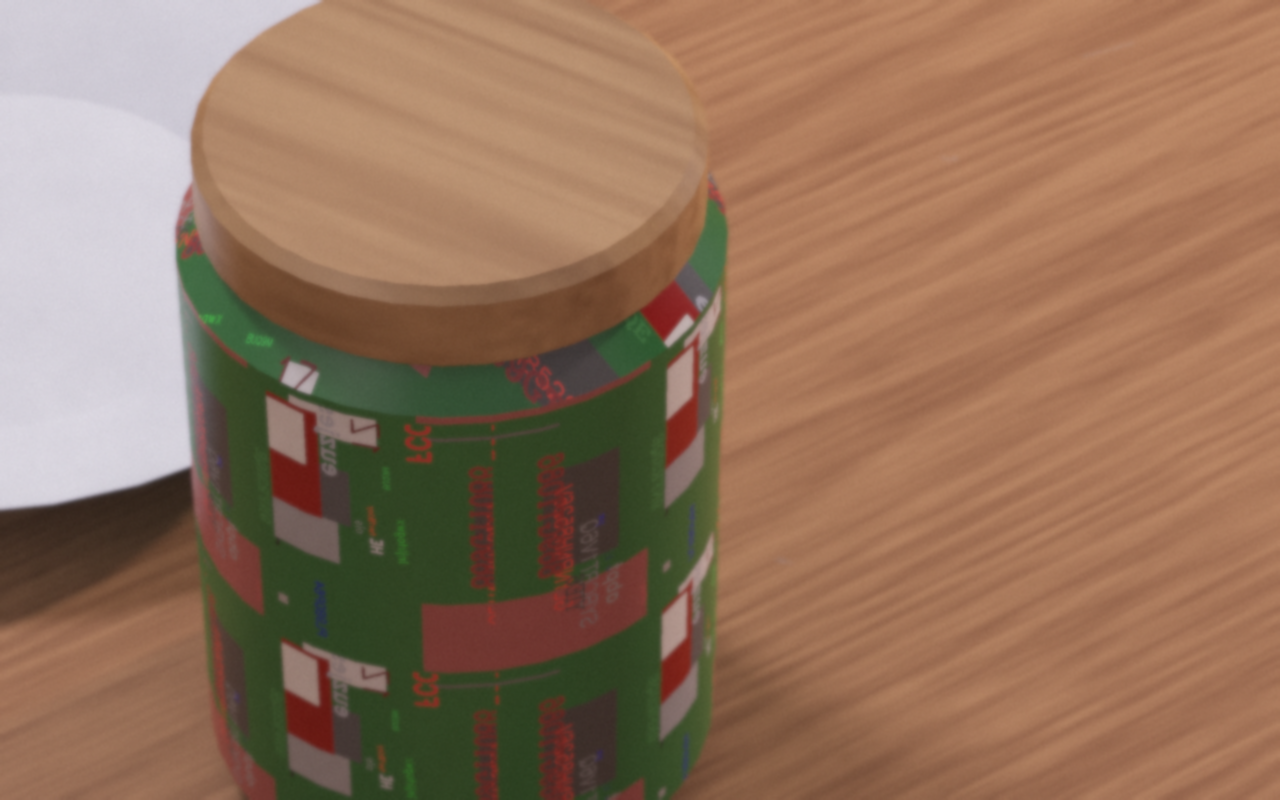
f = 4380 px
Please report the distance between the lens and the jar located at <455, 403>.

61.8 cm.

Tell me if point <1163, 34> is farther away than point <626, 66>. Return a boolean.

True

So how far away from us is point <522, 236> in this picture?

61.6 cm.

Tell me which of point <250, 784> and point <665, 31> sits nearer to the lens.

Point <250, 784>.

